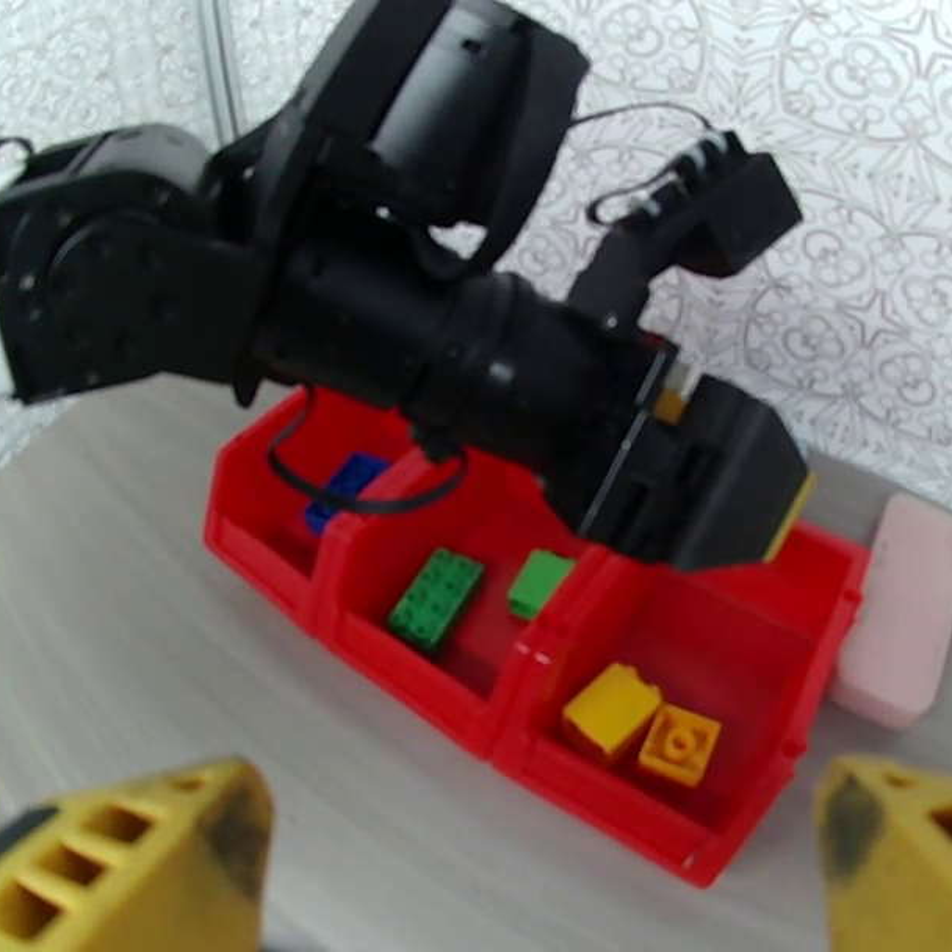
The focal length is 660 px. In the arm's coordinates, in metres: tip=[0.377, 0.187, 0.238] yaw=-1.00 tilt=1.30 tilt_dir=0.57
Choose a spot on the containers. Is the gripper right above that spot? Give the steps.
Containers: at (431, 697)
Where the gripper would land: (574, 943)
Offset right in the image ≈ -0.067 m
Offset up in the image ≈ 0.118 m
Image right, in the arm's axes = (cos(yaw), sin(yaw)) = (cos(-1.00), sin(-1.00)) = (0.540, -0.841)
Image up, in the arm's axes = (-sin(yaw), cos(yaw)) = (0.841, 0.540)
Move = offset right × image right + offset up × image up = -0.067 × (0.540, -0.841) + 0.118 × (0.841, 0.540) = (0.063, 0.120) m
Target = tip + move = (0.377, 0.187) + (0.063, 0.120) = (0.440, 0.307) m
Distance to move = √(0.063² + 0.120²) = 0.136 m
Lined up (within 0.02 m)? 0.136 ≥ 0.02, so no
